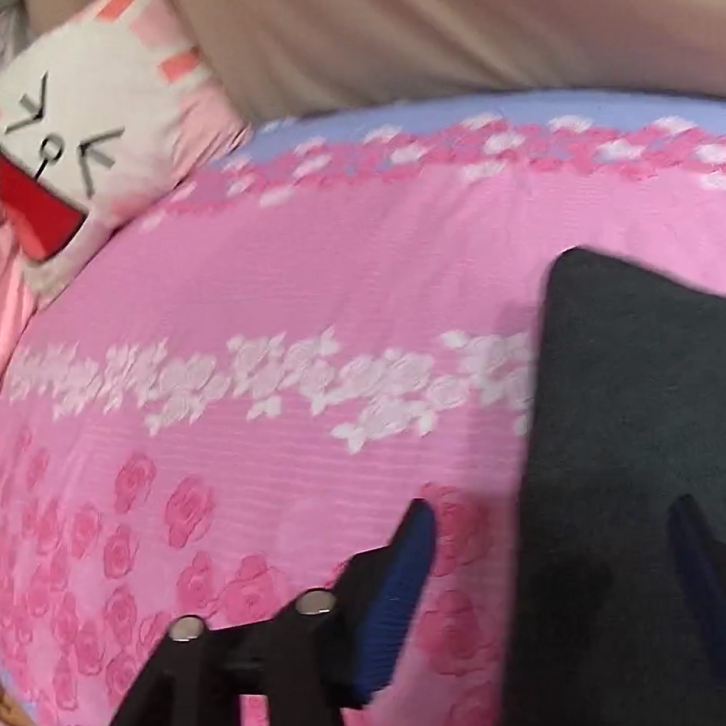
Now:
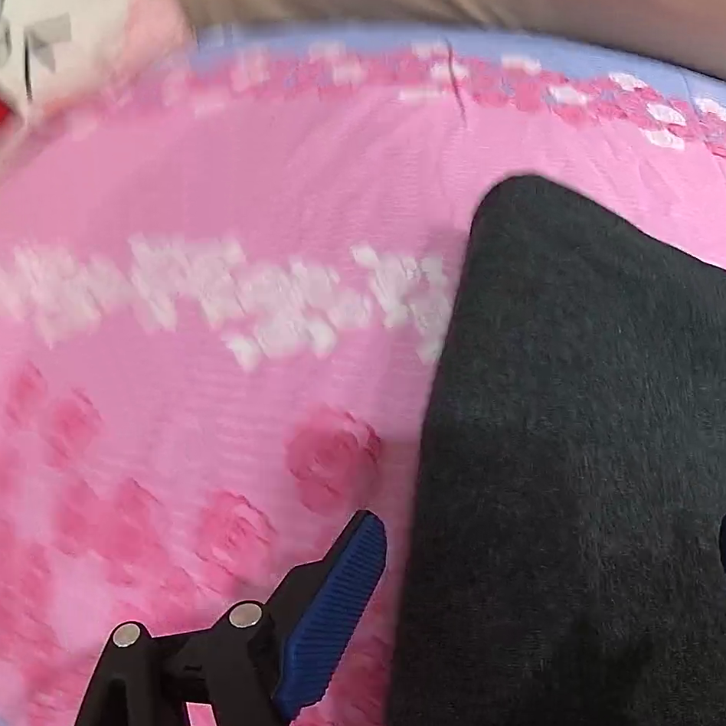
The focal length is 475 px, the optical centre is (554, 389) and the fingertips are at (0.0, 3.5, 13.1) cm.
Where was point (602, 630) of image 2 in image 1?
[681, 653]
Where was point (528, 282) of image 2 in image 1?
[589, 353]
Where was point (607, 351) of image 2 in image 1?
[664, 408]
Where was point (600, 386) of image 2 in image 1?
[658, 442]
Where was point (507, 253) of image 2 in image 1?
[568, 328]
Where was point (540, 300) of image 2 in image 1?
[600, 369]
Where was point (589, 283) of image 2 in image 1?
[643, 347]
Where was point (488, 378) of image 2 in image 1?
[559, 446]
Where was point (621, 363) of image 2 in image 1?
[677, 418]
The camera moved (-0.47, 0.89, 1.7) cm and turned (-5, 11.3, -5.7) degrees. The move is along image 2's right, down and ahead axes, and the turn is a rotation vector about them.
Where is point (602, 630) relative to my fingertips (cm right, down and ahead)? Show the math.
In image 1: (681, 653)
Lens distortion: too large to triangulate
Depth by eye ≈ 11.7 cm
Right of the camera ≈ 1.3 cm
Down from the camera ≈ 6.5 cm
From the fingertips = (right, down, depth) - fingertips = (1.3, 6.5, 11.7) - (0.0, 3.5, 13.1) = (1.3, 3.0, -1.4) cm
If I closed now, would that point be between the fingertips? no
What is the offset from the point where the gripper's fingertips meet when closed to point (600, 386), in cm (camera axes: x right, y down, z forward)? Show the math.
In image 1: (658, 442)
Lens distortion: too large to triangulate
Depth by eye ≈ 15.3 cm
Right of the camera = (x - centre x) * depth / focal length = (600 - 554) * 15.3 / 475 = 1.5 cm
Down from the camera = (y - centre y) * depth / focal length = (386 - 389) * 15.3 / 475 = -0.1 cm
From the fingertips = (right, down, depth) - fingertips = (1.5, -0.1, 15.3) - (0.0, 3.5, 13.1) = (1.5, -3.6, 2.2) cm
If I closed now, would that point be between the fingertips? no
